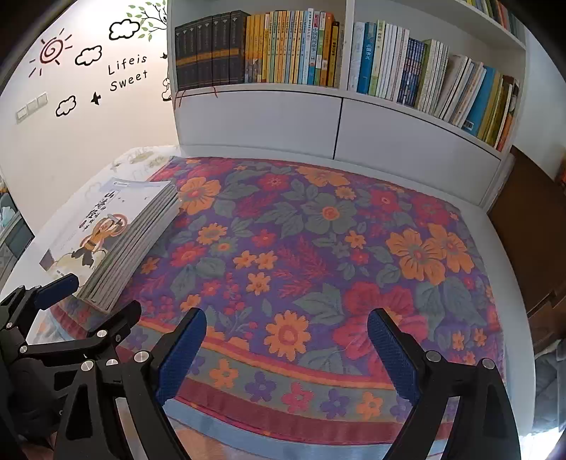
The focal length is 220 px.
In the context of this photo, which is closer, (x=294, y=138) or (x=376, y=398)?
(x=376, y=398)

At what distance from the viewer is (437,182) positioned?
47.2 centimetres

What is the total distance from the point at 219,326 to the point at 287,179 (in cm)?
30.9

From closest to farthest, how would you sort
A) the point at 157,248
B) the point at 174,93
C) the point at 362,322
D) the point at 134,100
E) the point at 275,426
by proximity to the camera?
the point at 275,426, the point at 362,322, the point at 157,248, the point at 174,93, the point at 134,100

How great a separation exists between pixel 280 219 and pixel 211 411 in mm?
279

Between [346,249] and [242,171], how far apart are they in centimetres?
27.7

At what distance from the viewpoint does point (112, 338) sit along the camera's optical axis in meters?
0.091

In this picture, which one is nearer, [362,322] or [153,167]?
[362,322]

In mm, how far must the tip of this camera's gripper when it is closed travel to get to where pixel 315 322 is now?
113

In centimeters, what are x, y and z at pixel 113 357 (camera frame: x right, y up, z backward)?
(-9.0, -5.6, -7.7)

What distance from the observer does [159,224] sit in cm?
29.8

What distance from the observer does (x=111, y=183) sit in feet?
0.985

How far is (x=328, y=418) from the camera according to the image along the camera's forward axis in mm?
158

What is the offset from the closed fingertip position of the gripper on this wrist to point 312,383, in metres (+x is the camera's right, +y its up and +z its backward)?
(0.026, -0.094, -0.054)

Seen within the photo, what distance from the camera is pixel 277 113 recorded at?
0.478m

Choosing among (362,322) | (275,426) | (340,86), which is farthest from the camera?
(340,86)

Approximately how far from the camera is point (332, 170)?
1.546ft

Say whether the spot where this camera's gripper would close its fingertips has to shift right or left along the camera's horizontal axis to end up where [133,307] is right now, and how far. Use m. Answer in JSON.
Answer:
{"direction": "left", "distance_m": 0.109}

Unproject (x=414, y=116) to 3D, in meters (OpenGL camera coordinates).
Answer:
(0.311, 0.322, -0.380)

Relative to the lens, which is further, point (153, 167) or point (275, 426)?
point (153, 167)

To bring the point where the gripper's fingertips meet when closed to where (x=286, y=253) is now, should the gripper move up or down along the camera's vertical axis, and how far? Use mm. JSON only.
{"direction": "up", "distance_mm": 32}

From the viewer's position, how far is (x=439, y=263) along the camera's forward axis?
0.952 feet

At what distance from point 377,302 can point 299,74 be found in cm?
55.2

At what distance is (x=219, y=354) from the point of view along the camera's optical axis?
20.0cm

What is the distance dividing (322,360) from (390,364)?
0.447 feet

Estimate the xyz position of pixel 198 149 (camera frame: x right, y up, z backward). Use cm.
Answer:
(-26.0, 30.4, -56.6)

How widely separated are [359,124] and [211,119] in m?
0.408
